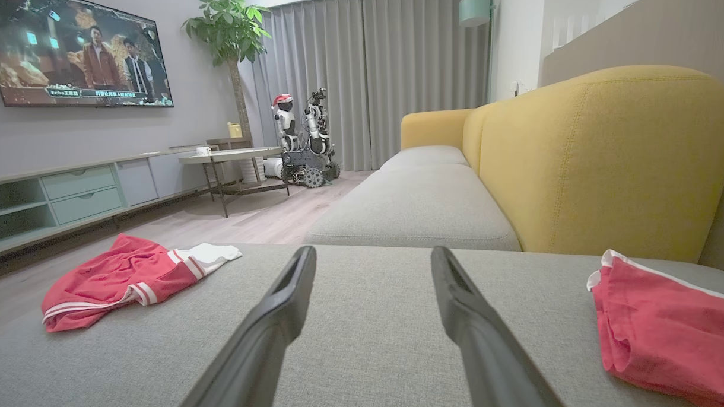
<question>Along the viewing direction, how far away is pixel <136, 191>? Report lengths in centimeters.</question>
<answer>Maybe 213.8 centimeters.</answer>
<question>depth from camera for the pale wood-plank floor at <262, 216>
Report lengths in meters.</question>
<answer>Looks like 2.167 meters.</answer>
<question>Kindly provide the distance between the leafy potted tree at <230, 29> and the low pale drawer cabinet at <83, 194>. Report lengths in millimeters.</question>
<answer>Roughly 2216 millimeters in a straight line.</answer>
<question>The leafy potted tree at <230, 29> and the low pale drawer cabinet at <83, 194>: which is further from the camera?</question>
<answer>I'd go with the leafy potted tree.</answer>
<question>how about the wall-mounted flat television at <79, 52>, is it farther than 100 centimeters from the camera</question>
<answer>yes</answer>
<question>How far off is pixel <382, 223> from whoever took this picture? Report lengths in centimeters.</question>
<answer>It's 75.5 centimeters away.</answer>
